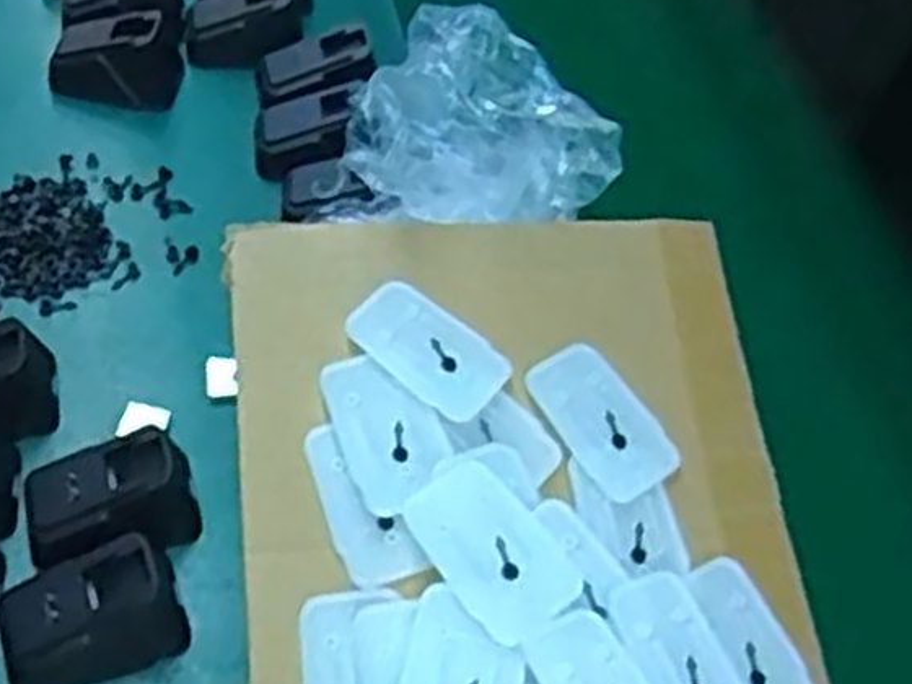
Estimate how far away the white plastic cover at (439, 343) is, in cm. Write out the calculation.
Edge pixels: (365, 299), (491, 402)
True size ≈ 7.0 cm
Apparent size = √((491 − 365)² + (402 − 299)²) = 163 px
Focal length ≈ 1200 px
Distance = focal length × true size / apparent size = 1200 × 7.0 / 163 = 51.5 cm
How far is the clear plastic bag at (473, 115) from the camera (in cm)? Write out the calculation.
Edge pixels: (292, 176), (620, 174)
True size ≈ 15.4 cm
Apparent size = √((620 − 292)² + (176 − 174)²) = 328 px
Distance = focal length × true size / apparent size = 1200 × 15.4 / 328 = 56.3 cm
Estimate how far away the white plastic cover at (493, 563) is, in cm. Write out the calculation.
Edge pixels: (432, 477), (552, 620)
True size ≈ 7.3 cm
Apparent size = √((552 − 432)² + (620 − 477)²) = 187 px
Distance = focal length × true size / apparent size = 1200 × 7.3 / 187 = 46.8 cm
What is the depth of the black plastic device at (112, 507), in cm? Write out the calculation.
Edge pixels: (24, 510), (192, 483)
True size ≈ 6.8 cm
Apparent size = √((192 − 24)² + (510 − 483)²) = 170 px
Distance = focal length × true size / apparent size = 1200 × 6.8 / 170 = 48.0 cm
